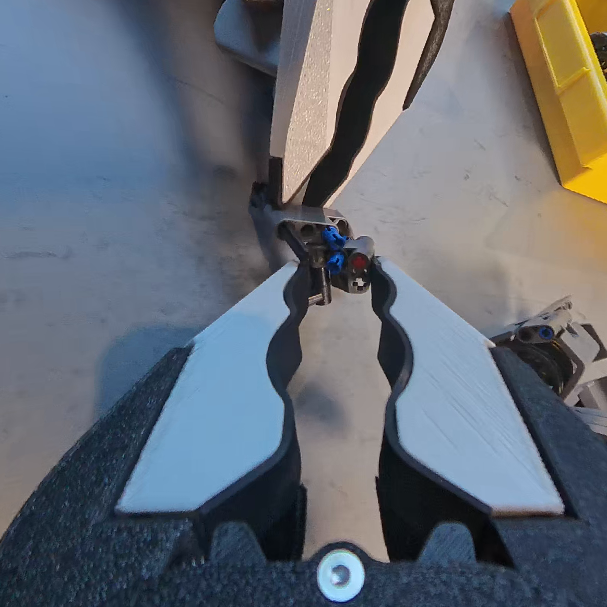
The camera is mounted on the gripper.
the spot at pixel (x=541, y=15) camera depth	29.7 centimeters.
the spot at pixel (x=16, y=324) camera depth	12.9 centimeters.
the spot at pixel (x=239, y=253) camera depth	16.5 centimeters.
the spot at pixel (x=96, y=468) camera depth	7.2 centimeters.
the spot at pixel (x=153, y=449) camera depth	7.4 centimeters.
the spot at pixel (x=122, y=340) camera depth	13.8 centimeters.
